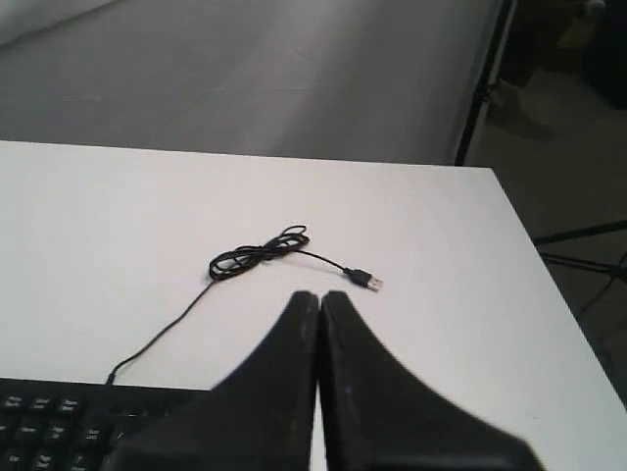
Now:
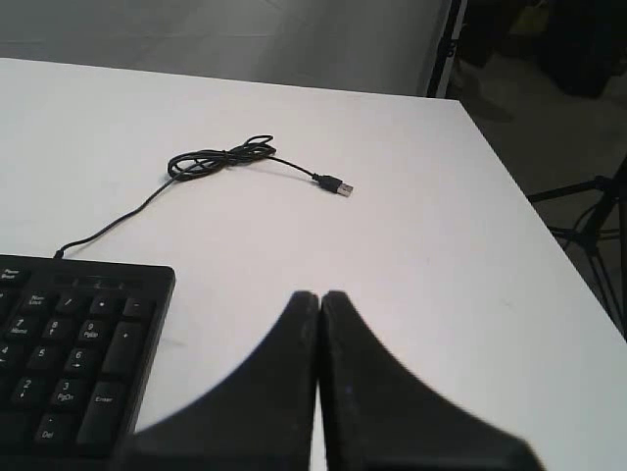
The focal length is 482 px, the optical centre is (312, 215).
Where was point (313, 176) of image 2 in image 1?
[344, 270]
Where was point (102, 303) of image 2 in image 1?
hidden
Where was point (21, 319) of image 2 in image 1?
[79, 456]
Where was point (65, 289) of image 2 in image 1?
[117, 420]
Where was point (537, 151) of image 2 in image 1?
[582, 173]
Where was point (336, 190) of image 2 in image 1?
[366, 285]
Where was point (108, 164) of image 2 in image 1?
[154, 263]
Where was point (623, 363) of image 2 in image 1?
out of view
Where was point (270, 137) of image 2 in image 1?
[304, 227]
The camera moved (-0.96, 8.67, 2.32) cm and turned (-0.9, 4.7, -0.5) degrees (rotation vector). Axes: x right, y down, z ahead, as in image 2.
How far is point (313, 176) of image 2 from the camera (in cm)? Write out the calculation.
Match in image 1: (344, 270)
Lens distortion: small
Without the rotation = (344, 270) rotated by (0.9, -4.7, 0.5) degrees = (304, 262)
Disparity in y = 262 − 176 = 86 px
Pixels from centre = 262 − 215 = 47 px
Depth = (focal length × move down − pixels from centre × move ahead) ÷ disparity = (482 × 8.67 − 47 × 2.32) ÷ 86 = (4178.94 − 109.04) ÷ 86 = 4069.9 ÷ 86 = 47.3 cm
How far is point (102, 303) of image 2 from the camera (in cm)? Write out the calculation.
Match in image 1: hidden, so can't triangulate
Depth by eye ≈ 28.8 cm
